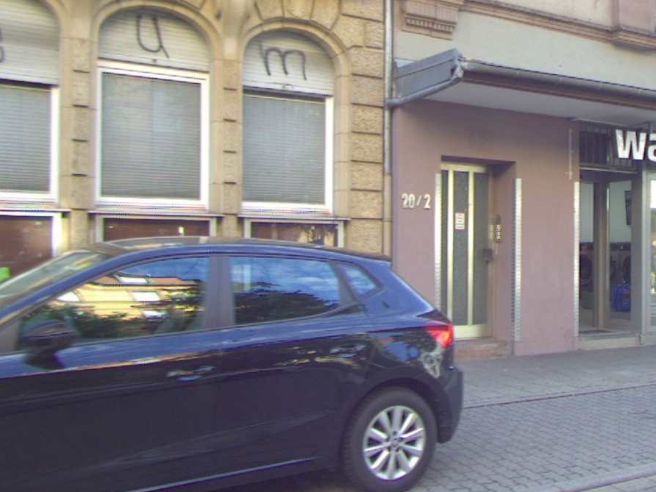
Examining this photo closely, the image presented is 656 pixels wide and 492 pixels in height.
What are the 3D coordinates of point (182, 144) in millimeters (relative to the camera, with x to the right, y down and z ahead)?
(-1494, -1030, 7875)

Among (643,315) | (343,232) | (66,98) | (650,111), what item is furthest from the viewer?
(643,315)

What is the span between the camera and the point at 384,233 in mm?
8366

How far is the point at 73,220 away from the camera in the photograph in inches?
281

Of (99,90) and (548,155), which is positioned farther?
(548,155)

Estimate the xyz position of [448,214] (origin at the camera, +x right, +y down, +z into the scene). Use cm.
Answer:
(153, -38, 898)

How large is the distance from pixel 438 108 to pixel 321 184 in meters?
1.65

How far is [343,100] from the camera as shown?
26.9 ft

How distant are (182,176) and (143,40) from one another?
136 centimetres

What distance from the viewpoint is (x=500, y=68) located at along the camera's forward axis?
24.7 ft

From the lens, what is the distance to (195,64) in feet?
25.7

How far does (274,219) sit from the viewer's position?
798cm

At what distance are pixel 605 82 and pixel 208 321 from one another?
6036mm

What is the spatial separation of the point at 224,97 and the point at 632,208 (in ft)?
19.4

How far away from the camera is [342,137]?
27.1ft

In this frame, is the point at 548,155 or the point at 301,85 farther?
the point at 548,155

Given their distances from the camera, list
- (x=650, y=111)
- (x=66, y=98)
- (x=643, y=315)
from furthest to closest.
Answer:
(x=643, y=315) → (x=650, y=111) → (x=66, y=98)

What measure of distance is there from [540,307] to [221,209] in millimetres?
4216

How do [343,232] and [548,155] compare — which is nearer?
[343,232]

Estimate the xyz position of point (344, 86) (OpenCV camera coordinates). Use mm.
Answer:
(204, -1731, 8203)

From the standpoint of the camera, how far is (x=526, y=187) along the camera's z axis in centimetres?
900

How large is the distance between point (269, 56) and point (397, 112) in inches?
60.7

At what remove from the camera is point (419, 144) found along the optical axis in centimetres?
837
